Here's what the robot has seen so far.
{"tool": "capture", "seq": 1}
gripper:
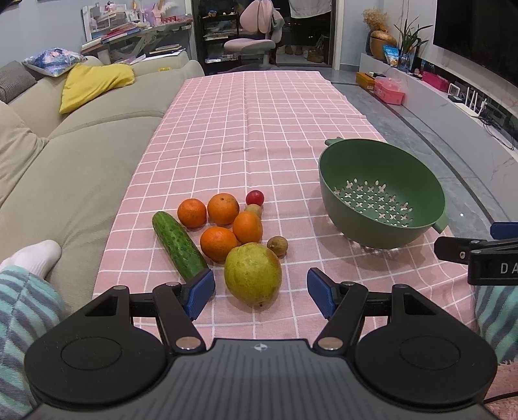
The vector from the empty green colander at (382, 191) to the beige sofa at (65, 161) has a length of 791 millimetres.
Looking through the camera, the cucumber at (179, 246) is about 279 millimetres away.
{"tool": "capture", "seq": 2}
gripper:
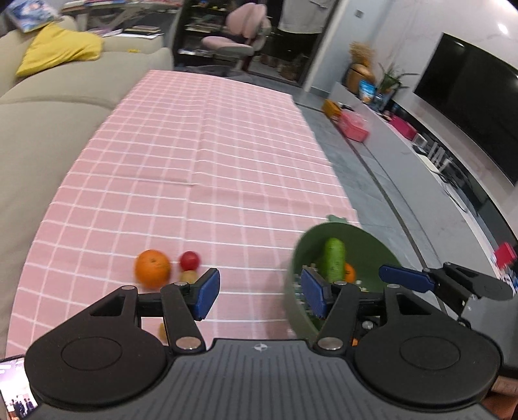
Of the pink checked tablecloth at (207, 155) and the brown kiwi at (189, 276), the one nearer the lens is the brown kiwi.
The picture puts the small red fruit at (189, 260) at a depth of 278 millimetres.
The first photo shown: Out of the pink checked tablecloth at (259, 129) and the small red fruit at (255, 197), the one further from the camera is the pink checked tablecloth.
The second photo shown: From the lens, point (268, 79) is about 2651 millimetres away.
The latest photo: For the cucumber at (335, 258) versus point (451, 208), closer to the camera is the cucumber at (335, 258).
